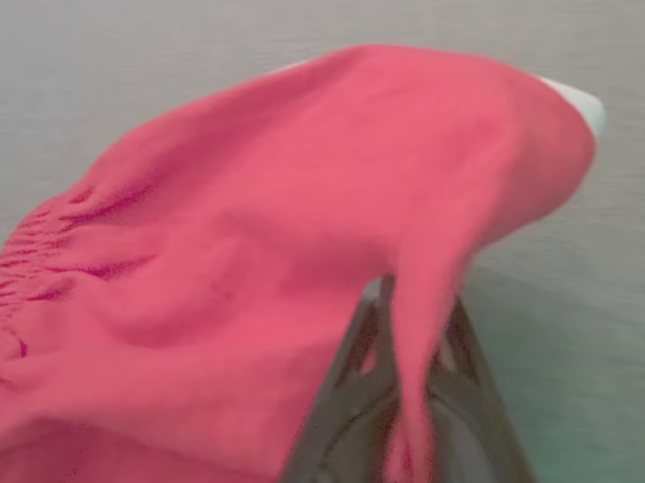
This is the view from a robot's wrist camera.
- the spot at pixel (74, 65) or the spot at pixel (24, 280) in front: The spot at pixel (24, 280)
- the spot at pixel (264, 1) distance to camera: 30.9 cm
- the spot at pixel (541, 325)-the spot at pixel (55, 388) closer to camera: The spot at pixel (55, 388)
